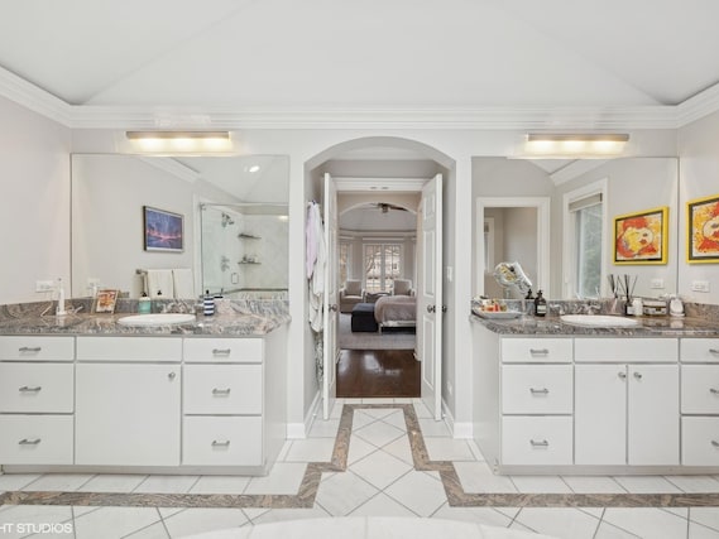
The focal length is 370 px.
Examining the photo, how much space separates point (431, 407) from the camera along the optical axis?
312 centimetres

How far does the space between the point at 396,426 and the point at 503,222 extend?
177 centimetres

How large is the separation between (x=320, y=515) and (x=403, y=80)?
267 centimetres

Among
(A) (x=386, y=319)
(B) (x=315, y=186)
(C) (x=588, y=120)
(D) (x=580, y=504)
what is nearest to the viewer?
(D) (x=580, y=504)

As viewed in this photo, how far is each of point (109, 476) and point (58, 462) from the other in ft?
0.93

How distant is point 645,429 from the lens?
6.89 ft

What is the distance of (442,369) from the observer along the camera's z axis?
315cm

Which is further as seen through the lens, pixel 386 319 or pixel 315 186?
pixel 386 319

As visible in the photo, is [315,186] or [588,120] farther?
[315,186]

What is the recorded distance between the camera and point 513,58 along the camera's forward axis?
8.08 ft

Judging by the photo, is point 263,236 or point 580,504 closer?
point 580,504

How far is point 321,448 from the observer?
257 cm

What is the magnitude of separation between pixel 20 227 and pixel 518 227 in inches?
131

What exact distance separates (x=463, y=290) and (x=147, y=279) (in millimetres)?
2332

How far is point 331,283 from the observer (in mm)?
3453

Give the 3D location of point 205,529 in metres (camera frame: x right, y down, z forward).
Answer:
(-0.72, 1.23, 1.79)

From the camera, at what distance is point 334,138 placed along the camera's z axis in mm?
2727

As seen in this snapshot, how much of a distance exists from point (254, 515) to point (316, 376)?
4.72ft

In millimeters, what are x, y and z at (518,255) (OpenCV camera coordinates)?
(1204, -105, 2776)

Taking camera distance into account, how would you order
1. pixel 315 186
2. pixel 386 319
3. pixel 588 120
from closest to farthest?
pixel 588 120
pixel 315 186
pixel 386 319

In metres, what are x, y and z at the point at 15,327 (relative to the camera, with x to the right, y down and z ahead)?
(-1.95, 0.33, 2.20)

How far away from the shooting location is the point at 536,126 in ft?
8.70

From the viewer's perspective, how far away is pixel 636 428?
2.10 metres
